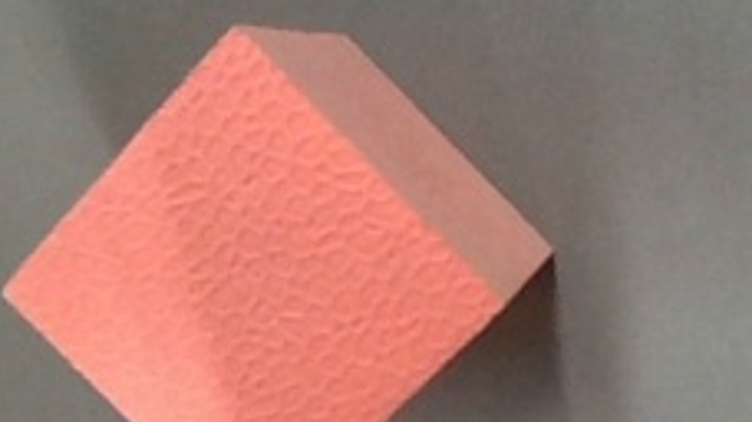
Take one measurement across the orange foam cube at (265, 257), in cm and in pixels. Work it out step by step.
Real span ≈ 5.9 cm
Edges: (141, 130), (404, 399)
Span in the image = sqrt((404 - 141)^2 + (399 - 130)^2) = 376 px
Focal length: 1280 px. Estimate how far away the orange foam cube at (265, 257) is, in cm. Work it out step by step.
Depth = focal length * real span / span in the image = 1280 * 5.9 / 376 = 20.1 cm
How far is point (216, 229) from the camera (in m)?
0.201
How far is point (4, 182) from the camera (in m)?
0.268
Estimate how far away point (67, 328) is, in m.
0.207
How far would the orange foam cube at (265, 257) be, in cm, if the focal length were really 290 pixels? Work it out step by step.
Depth = focal length * real span / span in the image = 290 * 5.9 / 376 = 4.6 cm
